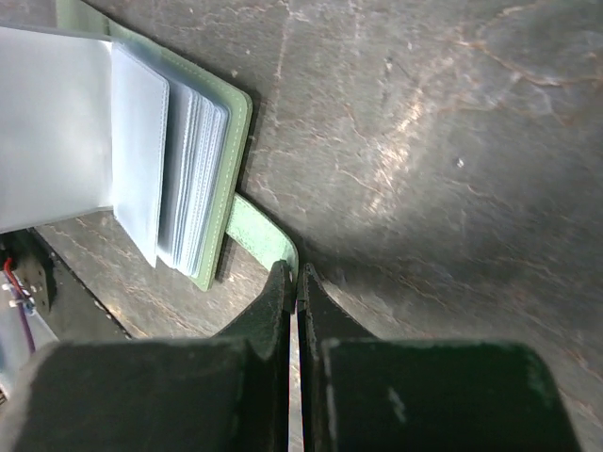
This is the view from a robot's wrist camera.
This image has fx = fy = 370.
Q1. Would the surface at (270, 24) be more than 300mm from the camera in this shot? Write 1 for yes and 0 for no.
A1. 0

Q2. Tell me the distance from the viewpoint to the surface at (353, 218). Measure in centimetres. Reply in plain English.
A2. The camera sees the surface at (353, 218) at a depth of 13cm.

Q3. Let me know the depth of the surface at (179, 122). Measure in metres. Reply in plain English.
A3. Relative to the camera, the surface at (179, 122) sits at a depth of 0.15m.

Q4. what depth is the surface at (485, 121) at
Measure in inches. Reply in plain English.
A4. In this image, the depth of the surface at (485, 121) is roughly 4in.

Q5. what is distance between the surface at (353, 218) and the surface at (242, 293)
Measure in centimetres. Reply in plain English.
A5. The surface at (242, 293) lies at a distance from the surface at (353, 218) of about 8cm.

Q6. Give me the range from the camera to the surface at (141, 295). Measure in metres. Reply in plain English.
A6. From the lens, the surface at (141, 295) is about 0.25m away.

